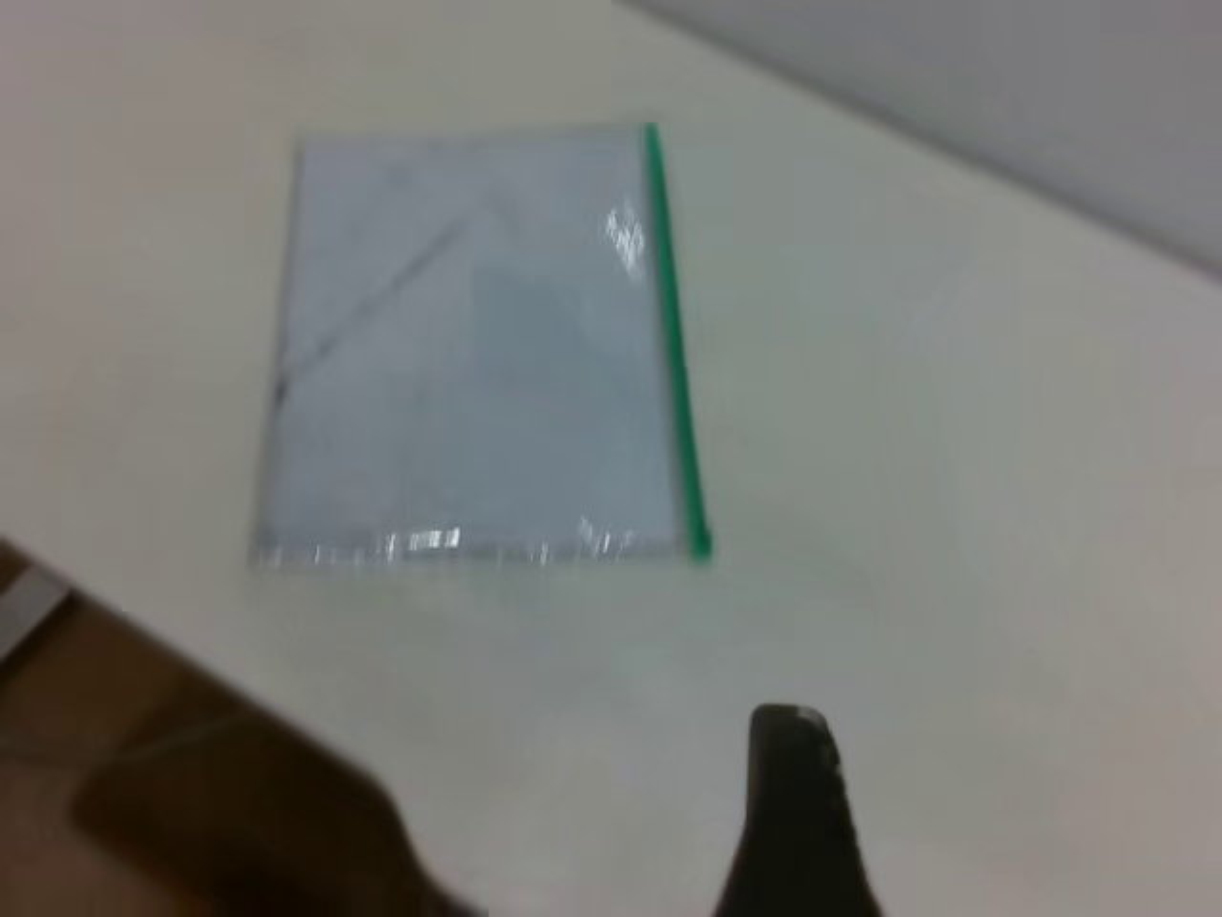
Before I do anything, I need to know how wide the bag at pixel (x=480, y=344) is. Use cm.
23.4 cm wide.
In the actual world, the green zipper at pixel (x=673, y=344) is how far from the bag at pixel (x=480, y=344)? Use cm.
Approximately 11.4 cm.
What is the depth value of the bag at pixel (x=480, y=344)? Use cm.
Somewhere near 67.5 cm.
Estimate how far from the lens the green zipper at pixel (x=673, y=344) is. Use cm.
Close to 69.1 cm.
